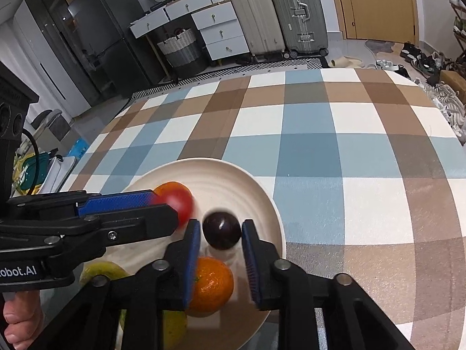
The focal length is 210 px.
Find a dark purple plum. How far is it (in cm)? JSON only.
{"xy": [221, 229], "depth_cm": 12.3}
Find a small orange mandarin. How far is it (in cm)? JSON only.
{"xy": [212, 283], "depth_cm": 11.8}
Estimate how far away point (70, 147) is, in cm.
136.9
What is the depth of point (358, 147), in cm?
18.1
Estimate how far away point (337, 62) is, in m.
1.049
